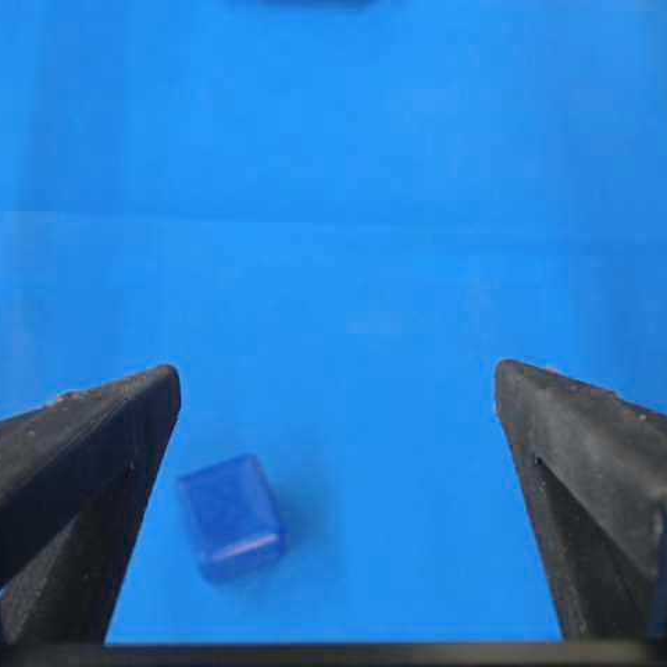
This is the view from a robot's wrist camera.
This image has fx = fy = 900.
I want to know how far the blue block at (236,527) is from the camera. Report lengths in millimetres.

The depth is 374 mm.

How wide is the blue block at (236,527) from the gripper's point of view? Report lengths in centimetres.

roughly 3.7 cm

